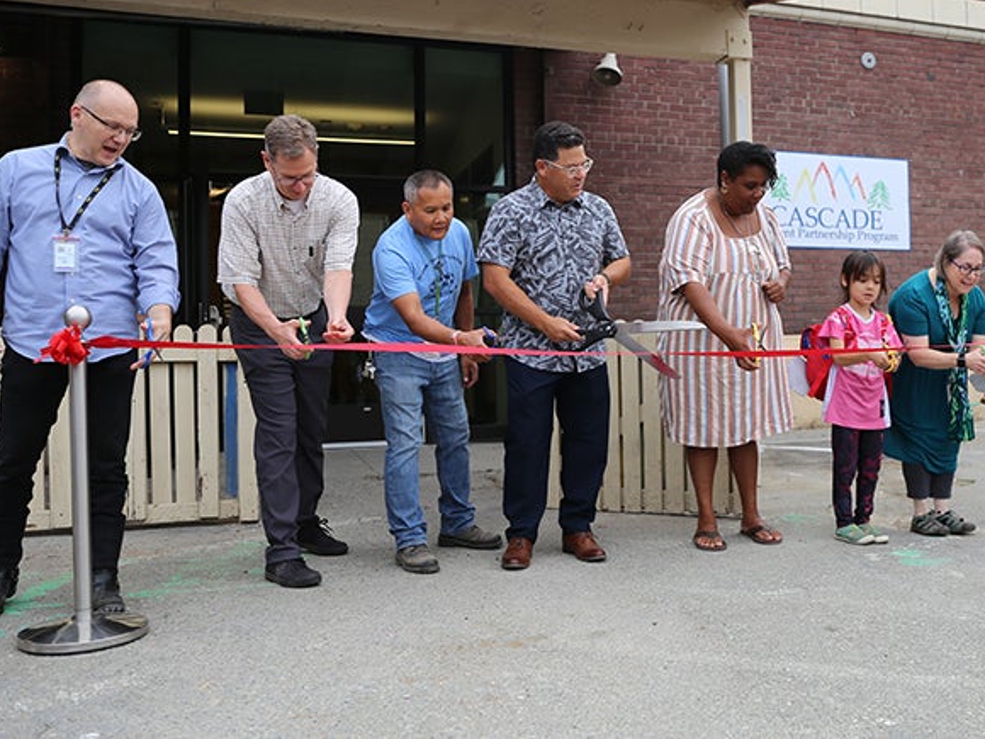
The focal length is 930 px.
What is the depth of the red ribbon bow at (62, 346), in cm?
297.7
